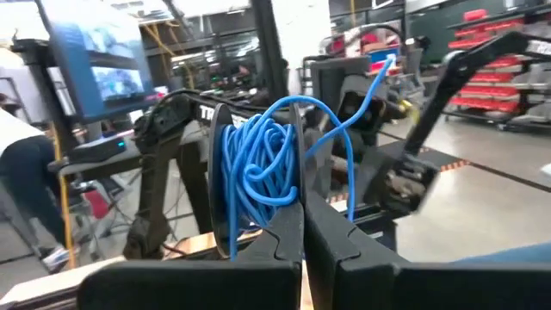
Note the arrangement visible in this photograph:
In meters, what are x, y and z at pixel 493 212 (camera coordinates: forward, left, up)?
(1.855, -1.451, -0.366)

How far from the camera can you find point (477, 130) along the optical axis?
328.6 centimetres

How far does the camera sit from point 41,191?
2.024 m

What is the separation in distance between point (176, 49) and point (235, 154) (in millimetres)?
5257

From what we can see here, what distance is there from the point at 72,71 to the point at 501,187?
2685 millimetres

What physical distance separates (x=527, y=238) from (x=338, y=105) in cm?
190.7

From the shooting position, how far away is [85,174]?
0.910m

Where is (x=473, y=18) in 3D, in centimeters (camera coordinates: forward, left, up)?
(312.4, -221.0, 157.7)

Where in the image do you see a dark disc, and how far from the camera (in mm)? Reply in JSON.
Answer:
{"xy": [212, 172], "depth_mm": 118}

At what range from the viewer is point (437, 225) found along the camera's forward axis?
1.849m

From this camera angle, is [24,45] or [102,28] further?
[102,28]

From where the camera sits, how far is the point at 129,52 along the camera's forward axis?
1.219m

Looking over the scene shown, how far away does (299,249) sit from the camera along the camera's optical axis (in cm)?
6.3

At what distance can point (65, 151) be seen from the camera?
3.076ft

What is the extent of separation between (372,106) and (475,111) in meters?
3.880

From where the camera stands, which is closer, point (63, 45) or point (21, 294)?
point (21, 294)

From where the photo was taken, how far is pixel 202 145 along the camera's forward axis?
1.080m

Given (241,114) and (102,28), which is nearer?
(241,114)
